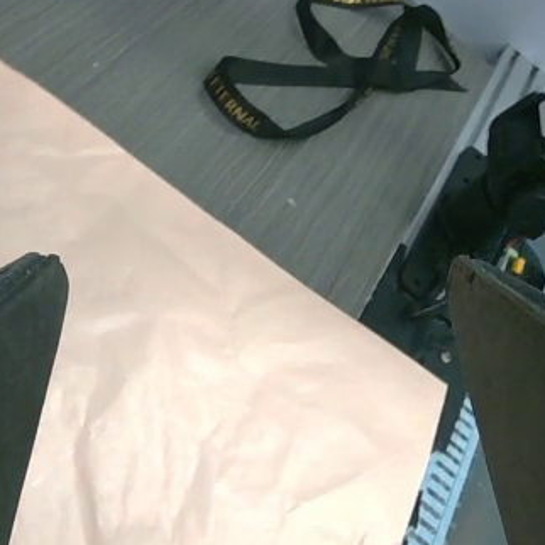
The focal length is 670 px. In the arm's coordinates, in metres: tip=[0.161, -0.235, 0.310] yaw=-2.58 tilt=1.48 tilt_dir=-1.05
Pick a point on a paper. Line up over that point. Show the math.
Paper: at (232, 437)
Spot straight below the gripper: (54, 485)
Error right in the picture ≈ 0.107 m
Error up in the picture ≈ 0.035 m
Picture right, in the arm's axes = (cos(yaw), sin(yaw)) = (cos(-2.58), sin(-2.58)) = (-0.846, -0.533)
Picture up, in the arm's axes = (-sin(yaw), cos(yaw)) = (0.533, -0.846)
Move = error right × picture right + error up × picture up = 0.107 × (-0.846, -0.533) + 0.035 × (0.533, -0.846) = (-0.072, -0.087) m
New position = tip + move = (0.161, -0.235) + (-0.072, -0.087) = (0.089, -0.322) m
Distance to move = √((-0.072)² + (-0.087)²) = 0.113 m
Lined up to begin with (within 0.02 m)? 0.113 ≥ 0.02, so no
